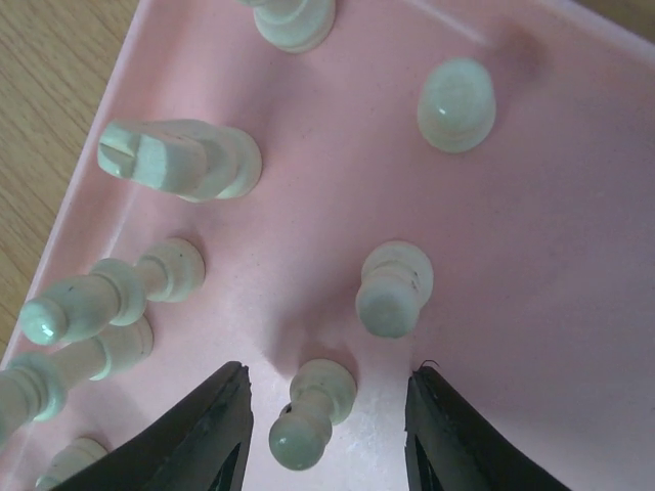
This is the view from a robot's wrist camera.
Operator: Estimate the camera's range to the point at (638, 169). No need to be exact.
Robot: 8 centimetres
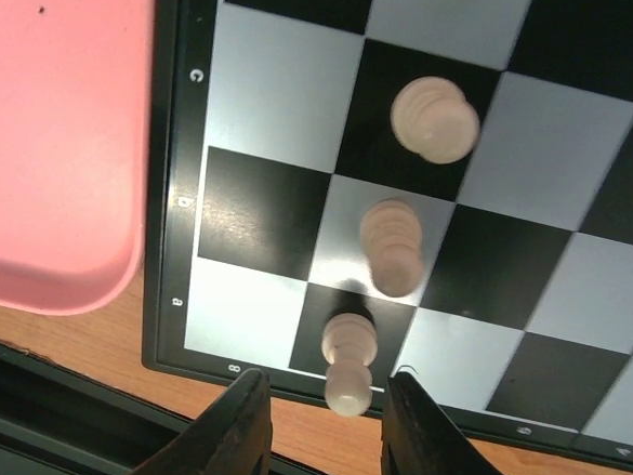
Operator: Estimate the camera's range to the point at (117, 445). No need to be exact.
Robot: 19 centimetres
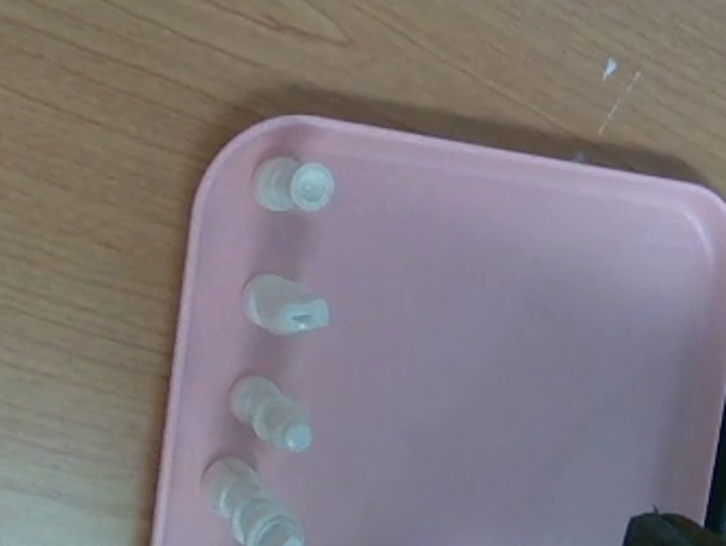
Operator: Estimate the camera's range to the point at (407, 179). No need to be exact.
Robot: 29 centimetres
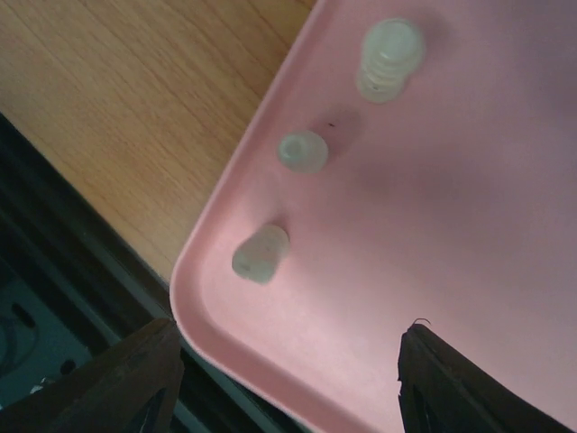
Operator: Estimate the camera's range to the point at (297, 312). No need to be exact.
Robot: 16 centimetres
